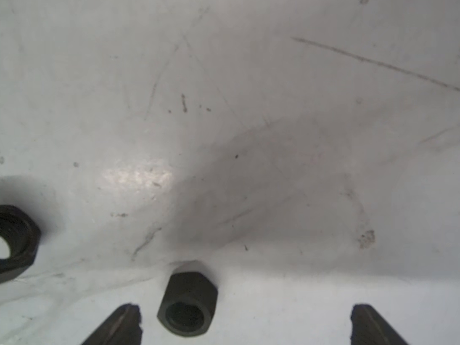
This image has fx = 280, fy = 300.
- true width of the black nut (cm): 2.0
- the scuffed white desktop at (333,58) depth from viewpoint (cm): 8.3
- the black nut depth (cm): 10.4
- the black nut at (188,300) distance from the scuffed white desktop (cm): 9.2
